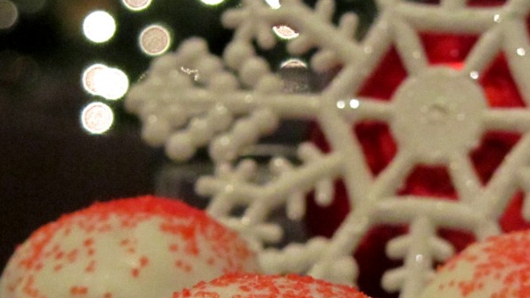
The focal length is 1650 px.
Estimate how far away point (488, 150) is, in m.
0.253
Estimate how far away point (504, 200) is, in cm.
24.6
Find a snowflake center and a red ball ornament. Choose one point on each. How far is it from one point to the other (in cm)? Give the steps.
Snowflake center: pixel (437, 114), depth ≈ 25.0 cm
Red ball ornament: pixel (489, 142), depth ≈ 25.3 cm
Difference in the image plane ≈ 0.9 cm
Depth difference = 25.3 - 25.0 = 0.3 cm
Total distance = sqrt(difference in the image plane^2 + depth difference^2) = sqrt(0.9^2 + 0.3^2) = 0.9 cm
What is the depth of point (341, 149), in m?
0.252
